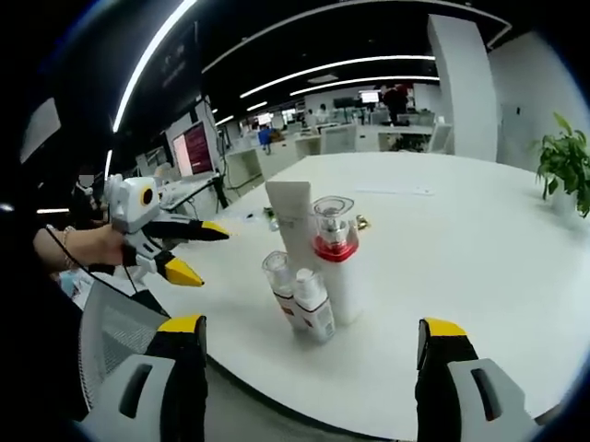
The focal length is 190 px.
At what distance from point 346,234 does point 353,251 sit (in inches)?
0.81

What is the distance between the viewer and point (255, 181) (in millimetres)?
3813

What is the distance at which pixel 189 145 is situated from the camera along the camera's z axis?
27.78 inches

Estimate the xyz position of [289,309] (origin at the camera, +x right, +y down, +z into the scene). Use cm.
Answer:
(-2.0, 9.2, 20.9)

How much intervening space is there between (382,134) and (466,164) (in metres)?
1.751

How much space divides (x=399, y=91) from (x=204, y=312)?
4864 mm

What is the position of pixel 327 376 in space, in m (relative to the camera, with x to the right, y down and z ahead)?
(0.024, 0.173, 0.181)

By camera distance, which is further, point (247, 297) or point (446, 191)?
point (446, 191)

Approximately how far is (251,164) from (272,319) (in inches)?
157.48

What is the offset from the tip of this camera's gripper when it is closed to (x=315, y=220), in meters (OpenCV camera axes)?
(-0.003, -0.063, 0.052)

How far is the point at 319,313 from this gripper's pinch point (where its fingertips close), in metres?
0.066

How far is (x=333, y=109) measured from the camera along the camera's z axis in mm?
5065

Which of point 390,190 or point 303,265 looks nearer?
point 303,265

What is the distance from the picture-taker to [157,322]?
25.5 cm

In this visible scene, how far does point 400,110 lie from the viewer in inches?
129.71

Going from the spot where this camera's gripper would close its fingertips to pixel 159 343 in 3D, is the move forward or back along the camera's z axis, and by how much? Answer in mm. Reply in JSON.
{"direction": "back", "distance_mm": 68}

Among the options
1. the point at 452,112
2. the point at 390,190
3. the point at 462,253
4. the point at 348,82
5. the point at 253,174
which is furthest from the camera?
the point at 348,82

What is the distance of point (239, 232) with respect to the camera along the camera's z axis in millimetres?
535

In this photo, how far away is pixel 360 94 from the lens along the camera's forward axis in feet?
13.676

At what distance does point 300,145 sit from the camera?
2.617 m

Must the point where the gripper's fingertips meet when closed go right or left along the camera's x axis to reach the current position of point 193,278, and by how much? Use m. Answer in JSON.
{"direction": "left", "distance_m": 0.137}

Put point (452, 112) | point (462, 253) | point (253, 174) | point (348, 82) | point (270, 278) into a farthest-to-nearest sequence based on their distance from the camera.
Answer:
point (348, 82)
point (253, 174)
point (452, 112)
point (462, 253)
point (270, 278)

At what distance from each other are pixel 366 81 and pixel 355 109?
122.2cm

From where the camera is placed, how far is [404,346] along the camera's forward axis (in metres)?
0.188

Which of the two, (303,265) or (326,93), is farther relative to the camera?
(326,93)

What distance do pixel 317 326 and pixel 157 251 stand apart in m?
0.214

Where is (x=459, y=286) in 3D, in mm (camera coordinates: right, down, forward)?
(241, 91, 229)
